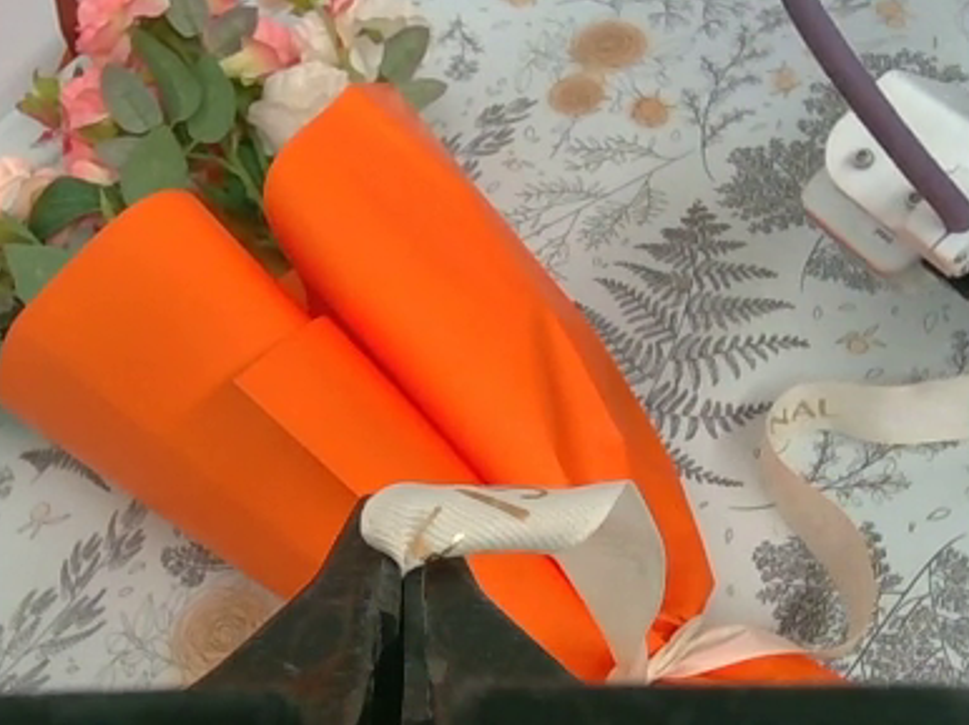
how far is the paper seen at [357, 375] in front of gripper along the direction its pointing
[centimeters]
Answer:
About 12.6 centimeters, forward only.
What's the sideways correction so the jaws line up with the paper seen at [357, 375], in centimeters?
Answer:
Best guess: 1.5 centimeters to the left.
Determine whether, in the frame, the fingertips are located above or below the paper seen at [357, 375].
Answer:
In the frame, the fingertips are below the paper seen at [357, 375].
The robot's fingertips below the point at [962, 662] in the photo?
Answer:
No.
